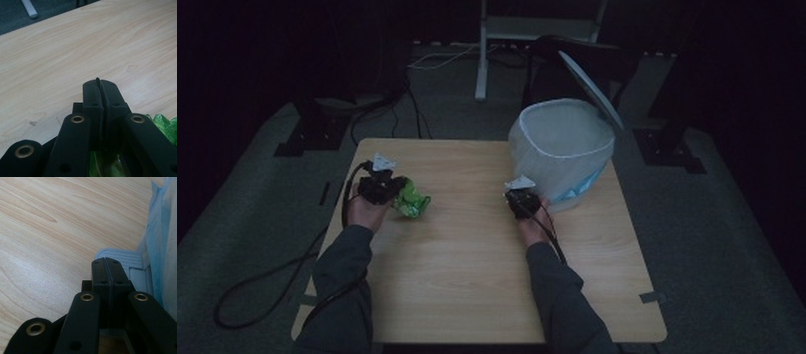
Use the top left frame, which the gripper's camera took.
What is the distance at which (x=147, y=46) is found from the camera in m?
0.279

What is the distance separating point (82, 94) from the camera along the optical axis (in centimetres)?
23.1

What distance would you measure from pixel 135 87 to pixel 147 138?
0.180 meters

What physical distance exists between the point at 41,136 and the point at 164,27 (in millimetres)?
289

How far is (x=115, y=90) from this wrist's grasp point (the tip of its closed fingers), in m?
0.018

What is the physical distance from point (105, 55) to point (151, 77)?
0.081 m

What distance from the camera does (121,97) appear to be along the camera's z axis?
9.2 centimetres

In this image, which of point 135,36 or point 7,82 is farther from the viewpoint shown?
point 135,36

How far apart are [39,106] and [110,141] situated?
158 mm

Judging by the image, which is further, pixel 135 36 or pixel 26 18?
pixel 26 18

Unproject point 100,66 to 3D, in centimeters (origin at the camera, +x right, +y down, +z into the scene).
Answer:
(1.9, -3.5, 25.7)

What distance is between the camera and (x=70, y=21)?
0.321 metres

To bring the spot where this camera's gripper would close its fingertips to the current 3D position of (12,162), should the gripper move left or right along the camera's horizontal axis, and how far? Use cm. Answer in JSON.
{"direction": "left", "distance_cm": 3.1}

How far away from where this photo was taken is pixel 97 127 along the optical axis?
84mm

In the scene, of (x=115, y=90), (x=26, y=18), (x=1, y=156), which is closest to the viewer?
(x=115, y=90)

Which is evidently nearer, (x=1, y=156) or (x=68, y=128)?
(x=68, y=128)

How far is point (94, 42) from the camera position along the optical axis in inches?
11.34

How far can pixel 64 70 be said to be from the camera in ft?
0.836

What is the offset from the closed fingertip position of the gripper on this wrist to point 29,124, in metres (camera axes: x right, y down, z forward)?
(-0.084, 0.040, 0.093)

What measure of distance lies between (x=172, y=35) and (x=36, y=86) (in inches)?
10.00

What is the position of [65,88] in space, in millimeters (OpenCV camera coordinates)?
(-33, -1, 237)

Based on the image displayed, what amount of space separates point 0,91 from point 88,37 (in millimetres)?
177

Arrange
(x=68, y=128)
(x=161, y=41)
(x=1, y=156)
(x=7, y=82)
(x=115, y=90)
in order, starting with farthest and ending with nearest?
(x=161, y=41)
(x=7, y=82)
(x=1, y=156)
(x=115, y=90)
(x=68, y=128)

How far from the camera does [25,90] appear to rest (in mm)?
235

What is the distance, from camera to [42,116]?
0.699 ft

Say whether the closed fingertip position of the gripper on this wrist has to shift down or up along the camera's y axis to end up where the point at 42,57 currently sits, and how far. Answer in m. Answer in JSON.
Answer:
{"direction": "up", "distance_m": 0.060}

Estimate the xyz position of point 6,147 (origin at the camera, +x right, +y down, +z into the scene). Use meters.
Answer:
(-0.101, 0.073, 0.192)
